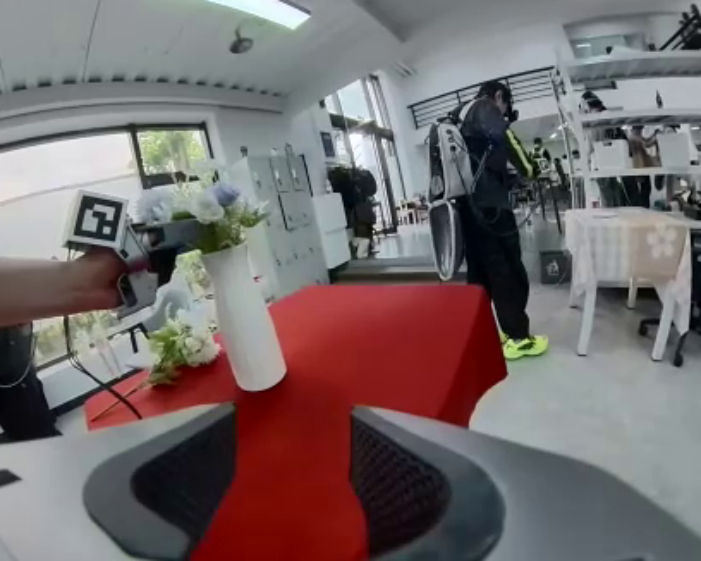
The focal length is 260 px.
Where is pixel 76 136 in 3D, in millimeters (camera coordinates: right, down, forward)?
(-2706, -1534, 1538)

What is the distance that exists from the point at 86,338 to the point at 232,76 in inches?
130.05

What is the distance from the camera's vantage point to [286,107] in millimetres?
3442

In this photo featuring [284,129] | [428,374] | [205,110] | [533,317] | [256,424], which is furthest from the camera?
[284,129]

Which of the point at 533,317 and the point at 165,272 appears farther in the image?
the point at 533,317

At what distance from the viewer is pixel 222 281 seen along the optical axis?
13.78 inches

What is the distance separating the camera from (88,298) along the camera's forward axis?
0.218 m

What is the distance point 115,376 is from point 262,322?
251.4 cm

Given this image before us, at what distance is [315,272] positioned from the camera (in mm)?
3364

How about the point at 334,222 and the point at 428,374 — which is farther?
the point at 334,222

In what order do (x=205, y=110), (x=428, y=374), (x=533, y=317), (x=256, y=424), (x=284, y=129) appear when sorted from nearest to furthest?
(x=256, y=424) < (x=428, y=374) < (x=533, y=317) < (x=205, y=110) < (x=284, y=129)

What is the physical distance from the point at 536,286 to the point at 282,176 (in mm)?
2976

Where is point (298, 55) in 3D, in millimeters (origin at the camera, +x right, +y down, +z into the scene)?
(-486, -2598, 2418)

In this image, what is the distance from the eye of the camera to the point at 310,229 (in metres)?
3.288

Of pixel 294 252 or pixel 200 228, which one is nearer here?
pixel 200 228

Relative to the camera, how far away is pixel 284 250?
2947 millimetres

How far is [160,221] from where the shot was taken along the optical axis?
0.297 meters

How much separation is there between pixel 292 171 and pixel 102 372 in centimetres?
307.0

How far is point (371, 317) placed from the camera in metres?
0.611

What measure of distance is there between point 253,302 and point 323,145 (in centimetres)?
458.0

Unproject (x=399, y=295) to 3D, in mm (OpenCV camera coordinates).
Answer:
(133, 39, 714)

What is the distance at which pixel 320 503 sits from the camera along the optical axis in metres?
0.206

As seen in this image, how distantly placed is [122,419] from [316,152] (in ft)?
12.566
